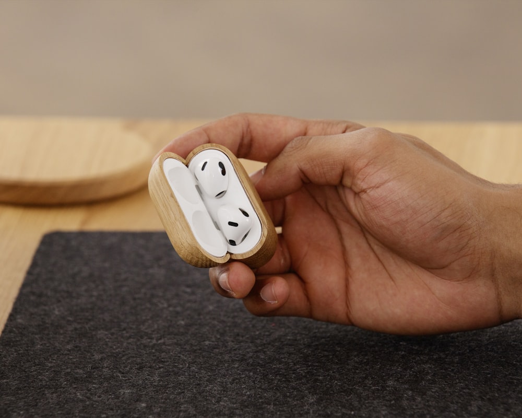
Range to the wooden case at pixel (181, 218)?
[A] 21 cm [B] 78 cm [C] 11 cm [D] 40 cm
[D]

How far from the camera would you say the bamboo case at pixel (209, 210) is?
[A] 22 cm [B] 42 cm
[B]

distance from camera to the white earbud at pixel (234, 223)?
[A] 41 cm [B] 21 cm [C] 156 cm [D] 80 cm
[A]

